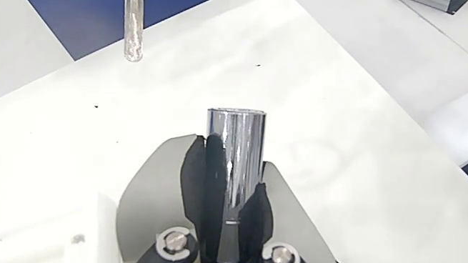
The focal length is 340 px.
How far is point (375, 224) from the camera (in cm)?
33.4
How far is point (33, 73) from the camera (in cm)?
167.9
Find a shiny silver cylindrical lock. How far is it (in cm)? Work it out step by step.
Position in the image: (235, 130)
Edge pixels: (207, 185), (255, 188)
Size in the image = √((255 - 207)² + (188 - 185)²) = 48 px
Physical size ≈ 1.5 cm
Distance = focal length × physical size / size in the image = 340 × 1.5 / 48 = 10.6 cm
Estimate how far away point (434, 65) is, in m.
1.175
